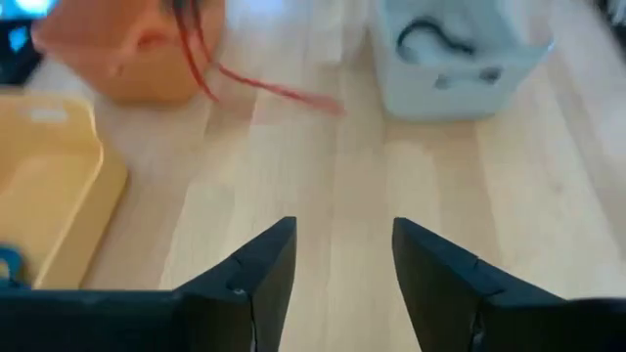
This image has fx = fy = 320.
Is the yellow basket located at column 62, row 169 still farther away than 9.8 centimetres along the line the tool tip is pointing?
yes
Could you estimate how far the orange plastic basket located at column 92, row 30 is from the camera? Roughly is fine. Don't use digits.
thirty-six centimetres
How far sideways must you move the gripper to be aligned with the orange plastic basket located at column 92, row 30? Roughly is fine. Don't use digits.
twenty-seven centimetres left
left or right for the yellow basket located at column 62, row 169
left
